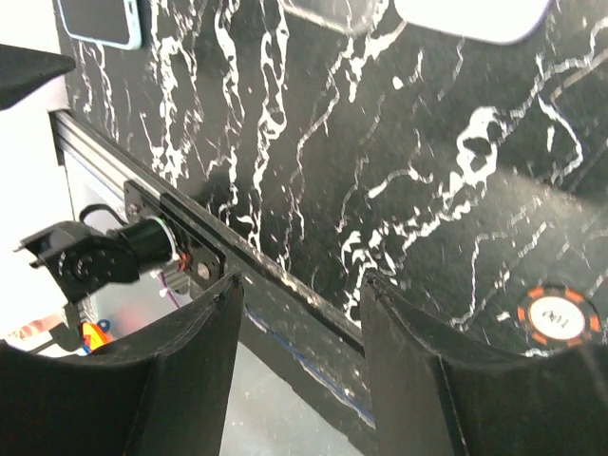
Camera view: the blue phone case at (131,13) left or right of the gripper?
The answer is left.
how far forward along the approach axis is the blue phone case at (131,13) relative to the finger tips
That'd be 30.6 cm.
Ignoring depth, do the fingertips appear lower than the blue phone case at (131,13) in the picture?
Yes.
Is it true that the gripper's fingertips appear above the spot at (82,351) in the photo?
Yes.
